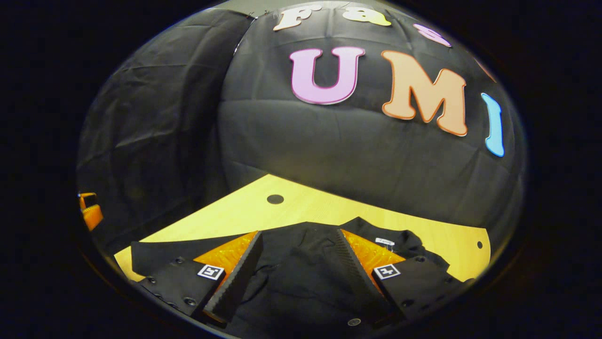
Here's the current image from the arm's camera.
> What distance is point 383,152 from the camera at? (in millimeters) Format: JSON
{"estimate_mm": 465}
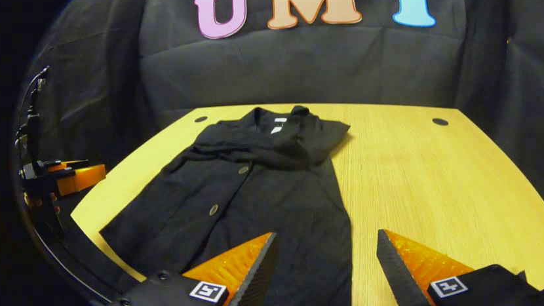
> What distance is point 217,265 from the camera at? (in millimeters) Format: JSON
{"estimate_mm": 103}
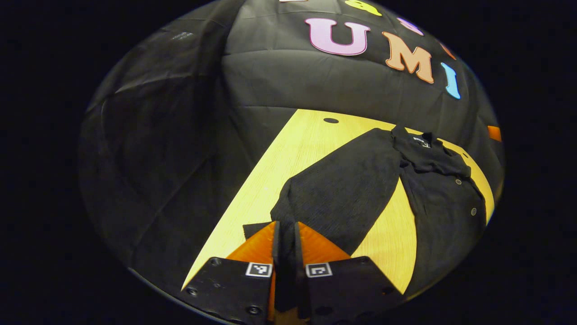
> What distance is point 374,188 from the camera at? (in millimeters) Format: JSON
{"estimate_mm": 194}
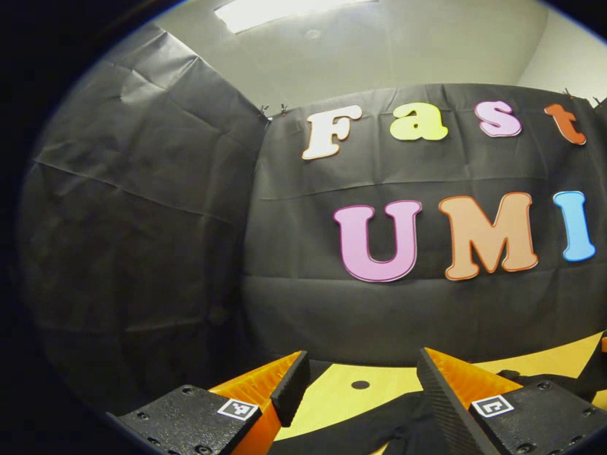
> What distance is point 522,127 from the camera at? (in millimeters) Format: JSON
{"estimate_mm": 507}
